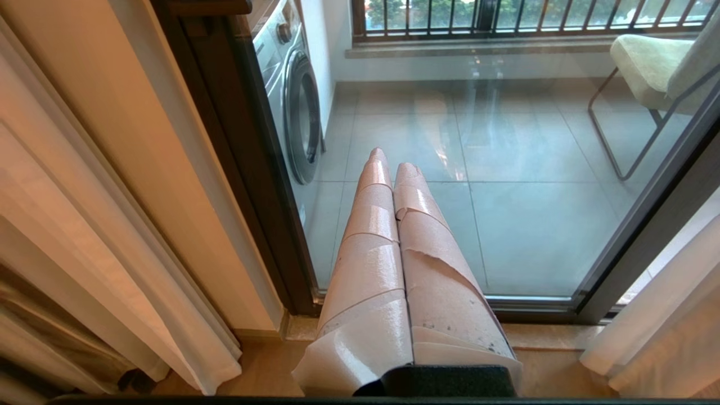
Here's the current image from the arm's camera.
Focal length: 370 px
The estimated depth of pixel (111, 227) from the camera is 60.8 cm.
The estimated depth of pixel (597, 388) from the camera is 98.5 cm.
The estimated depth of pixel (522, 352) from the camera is 107.4 cm.
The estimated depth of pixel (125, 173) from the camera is 68.1 cm.
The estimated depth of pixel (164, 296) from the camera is 71.5 cm.
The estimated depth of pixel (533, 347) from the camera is 106.5 cm.
